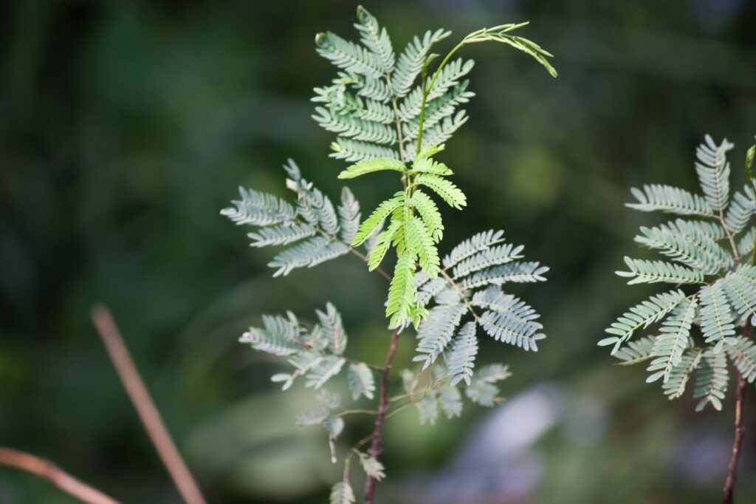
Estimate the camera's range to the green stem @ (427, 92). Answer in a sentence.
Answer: I'd say 38.4 cm.
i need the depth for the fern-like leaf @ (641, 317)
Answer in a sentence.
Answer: That's 40.2 cm.
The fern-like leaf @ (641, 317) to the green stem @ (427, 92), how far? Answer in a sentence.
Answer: That's roughly 10.7 cm.
